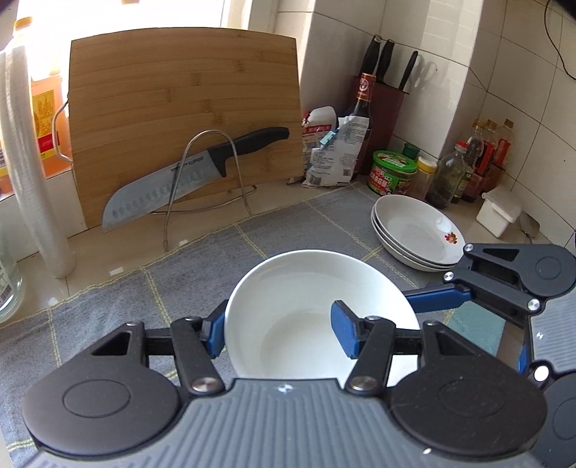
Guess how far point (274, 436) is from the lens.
Estimated at 40 mm.
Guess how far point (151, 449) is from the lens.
Estimated at 35 mm.
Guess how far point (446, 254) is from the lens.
Estimated at 403 mm.
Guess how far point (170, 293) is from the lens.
Estimated at 290 mm.
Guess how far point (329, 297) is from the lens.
Estimated at 173 mm.
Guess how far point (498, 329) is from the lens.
Estimated at 311 mm.
